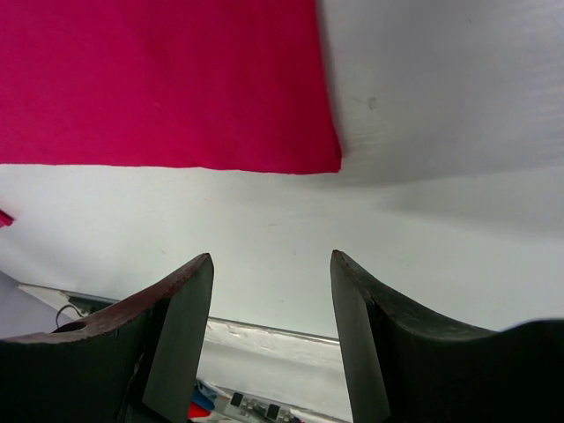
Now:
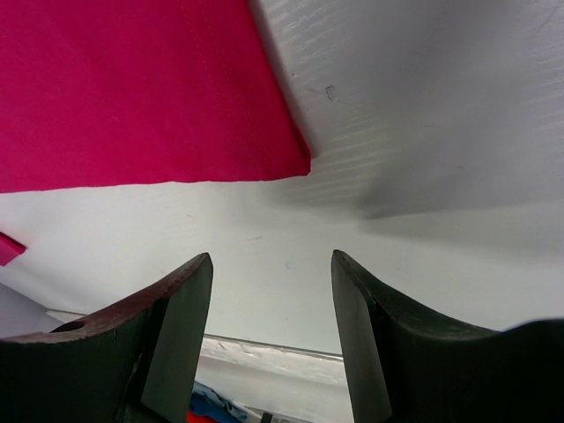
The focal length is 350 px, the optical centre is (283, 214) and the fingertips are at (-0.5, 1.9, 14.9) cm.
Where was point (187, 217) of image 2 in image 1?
[204, 201]
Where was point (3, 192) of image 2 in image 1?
[6, 163]
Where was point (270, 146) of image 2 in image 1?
[309, 144]
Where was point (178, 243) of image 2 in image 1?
[188, 226]
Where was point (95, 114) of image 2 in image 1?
[136, 98]
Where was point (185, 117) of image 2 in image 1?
[231, 112]
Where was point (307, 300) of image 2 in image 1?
[306, 285]
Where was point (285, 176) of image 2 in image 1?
[317, 172]
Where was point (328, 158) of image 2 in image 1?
[358, 158]
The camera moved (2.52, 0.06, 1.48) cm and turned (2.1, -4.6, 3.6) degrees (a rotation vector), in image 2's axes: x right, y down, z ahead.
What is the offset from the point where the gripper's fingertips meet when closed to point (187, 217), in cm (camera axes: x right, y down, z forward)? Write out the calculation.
In image 1: (204, 201)
Lens distortion: small
With the camera's turn undone = (204, 201) rotated by (-2.1, 4.6, -3.6) degrees = (233, 218)
Parallax in x = 233 − 187 = 46 px
Pixels from centre = 233 − 283 = -50 px
Depth = (focal length × move right − pixels from centre × move ahead) ÷ parallax = (350 × 2.52 − (-50) × 1.48) ÷ 46 = (882 − (-74)) ÷ 46 = 956 ÷ 46 = 20.8 cm
Right of the camera = (x − centre x) × depth ÷ focal length = (187 − 283) × 20.8 ÷ 350 = -5.7 cm
Down from the camera = (y − centre y) × depth ÷ focal length = (217 − 214) × 20.8 ÷ 350 = 0.2 cm
Offset = (right, down, depth) − fingertips = (-5.7, 0.2, 20.8) − (-0.5, 1.9, 14.9) = (-5.2, -1.7, 5.9) cm
Between the fingers? no
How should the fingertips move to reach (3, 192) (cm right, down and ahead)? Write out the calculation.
In image 1: (6, 163)
Lens distortion: small
With the camera's turn undone = (6, 163) rotated by (-2.1, 4.6, -3.6) degrees = (48, 194)
Parallax in x = 48 − 3 = 45 px
Pixels from centre = 48 − 283 = -235 px
Depth = (focal length × move right − pixels from centre × move ahead) ÷ parallax = (350 × 2.52 − (-235) × 1.48) ÷ 45 = (882 − (-347.8)) ÷ 45 = 1229.8 ÷ 45 = 27.3 cm
Right of the camera ≈ -22.3 cm
Down from the camera ≈ -1.7 cm
Offset = (right, down, depth) − fingertips = (-22.3, -1.7, 27.3) − (-0.5, 1.9, 14.9) = (-21.8, -3.6, 12.4) cm
Between the fingers? no
